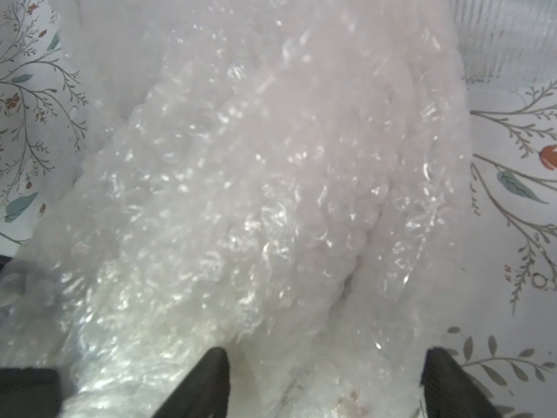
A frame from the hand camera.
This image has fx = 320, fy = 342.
- range to the bubble wrap sheet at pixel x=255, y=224 from gripper tips: 1.8 inches
